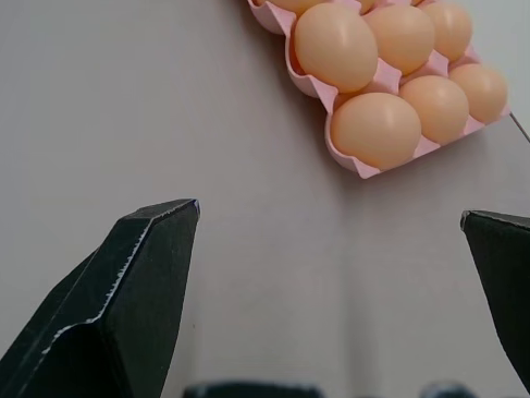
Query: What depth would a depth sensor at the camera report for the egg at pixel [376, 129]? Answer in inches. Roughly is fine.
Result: 8 inches.
